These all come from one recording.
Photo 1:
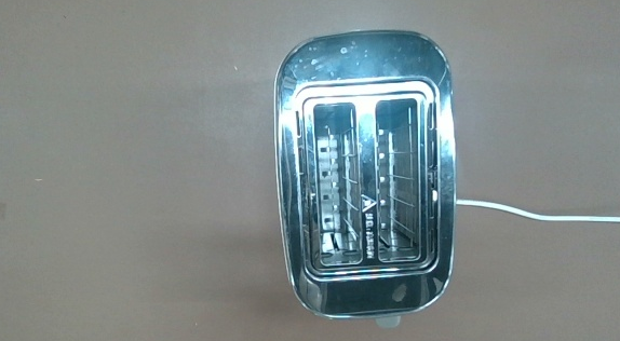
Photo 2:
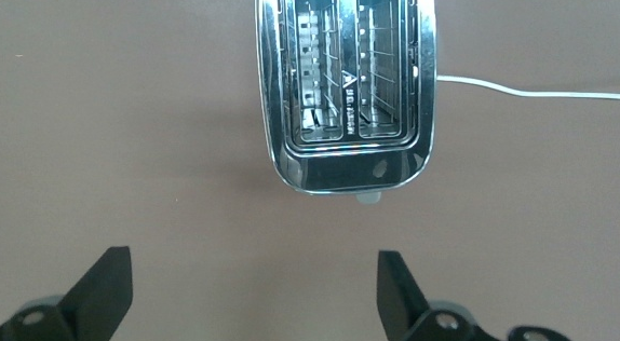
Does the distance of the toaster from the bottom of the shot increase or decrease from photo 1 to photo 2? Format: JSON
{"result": "increase"}

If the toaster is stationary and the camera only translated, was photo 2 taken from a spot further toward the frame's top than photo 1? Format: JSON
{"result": "no"}

